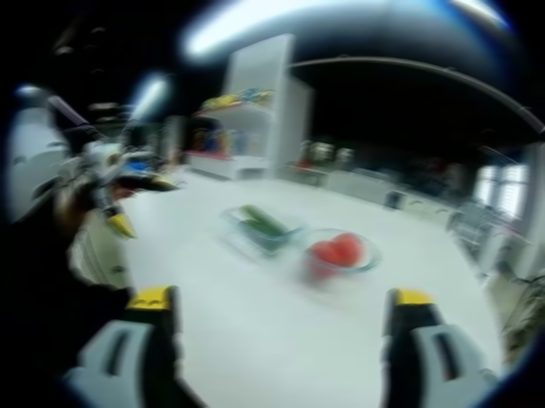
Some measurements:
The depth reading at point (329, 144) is 146.4 inches.
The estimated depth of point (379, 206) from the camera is 41.7 inches.
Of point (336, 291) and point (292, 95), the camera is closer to point (336, 291).
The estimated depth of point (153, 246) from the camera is 13.4 inches.
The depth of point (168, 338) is 1.9 inches.
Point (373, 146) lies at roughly 126.4 inches from the camera.
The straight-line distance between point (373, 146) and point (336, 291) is 144.7 inches.
